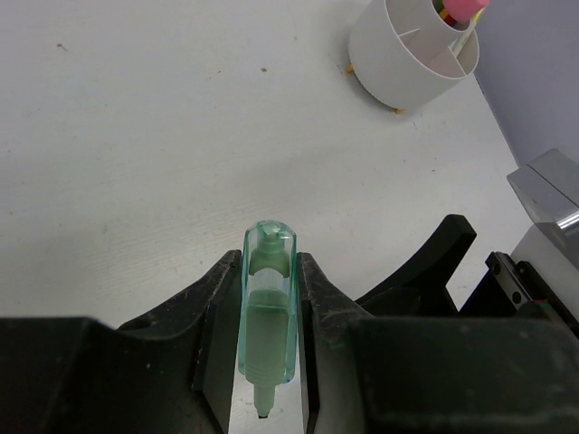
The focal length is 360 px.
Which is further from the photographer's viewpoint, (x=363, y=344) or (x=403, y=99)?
(x=403, y=99)

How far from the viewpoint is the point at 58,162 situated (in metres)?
0.31

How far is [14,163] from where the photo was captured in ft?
0.96

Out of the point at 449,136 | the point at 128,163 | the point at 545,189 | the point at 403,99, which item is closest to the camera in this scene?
the point at 545,189

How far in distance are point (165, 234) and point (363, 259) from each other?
0.724 feet

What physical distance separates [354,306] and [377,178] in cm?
38.1

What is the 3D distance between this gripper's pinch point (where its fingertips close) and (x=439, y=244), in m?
0.11

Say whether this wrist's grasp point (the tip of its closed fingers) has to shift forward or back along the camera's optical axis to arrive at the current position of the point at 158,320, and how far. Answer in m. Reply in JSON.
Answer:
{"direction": "back", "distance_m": 0.072}

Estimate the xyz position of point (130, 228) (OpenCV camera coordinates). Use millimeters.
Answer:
(-136, 7, 318)

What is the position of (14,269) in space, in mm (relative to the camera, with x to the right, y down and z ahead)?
(-211, 39, 275)

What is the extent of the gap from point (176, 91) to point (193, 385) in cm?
35.5

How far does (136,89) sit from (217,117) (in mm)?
84

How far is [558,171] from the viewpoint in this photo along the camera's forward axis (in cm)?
14.3

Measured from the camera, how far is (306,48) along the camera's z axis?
1.489ft

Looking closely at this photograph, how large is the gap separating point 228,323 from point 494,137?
2.014 ft

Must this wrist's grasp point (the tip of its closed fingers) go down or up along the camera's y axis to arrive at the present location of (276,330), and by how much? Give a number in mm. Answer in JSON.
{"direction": "down", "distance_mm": 31}

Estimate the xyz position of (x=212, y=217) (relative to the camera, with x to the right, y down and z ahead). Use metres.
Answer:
(-0.069, -0.003, 0.351)

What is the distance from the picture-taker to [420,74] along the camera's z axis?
0.40 metres

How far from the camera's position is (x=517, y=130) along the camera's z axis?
613 millimetres

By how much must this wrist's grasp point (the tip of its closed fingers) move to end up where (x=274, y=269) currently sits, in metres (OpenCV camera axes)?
(0.002, 0.004, 0.000)

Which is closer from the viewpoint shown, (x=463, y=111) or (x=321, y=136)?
(x=321, y=136)

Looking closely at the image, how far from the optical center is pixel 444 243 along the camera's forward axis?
0.20m

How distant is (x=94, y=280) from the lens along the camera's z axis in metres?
0.30

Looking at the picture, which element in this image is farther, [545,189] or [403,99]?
[403,99]

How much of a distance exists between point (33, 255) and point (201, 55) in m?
0.26

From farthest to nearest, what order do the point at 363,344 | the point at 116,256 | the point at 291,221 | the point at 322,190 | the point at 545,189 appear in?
the point at 322,190, the point at 291,221, the point at 116,256, the point at 545,189, the point at 363,344

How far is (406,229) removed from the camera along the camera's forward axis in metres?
0.45
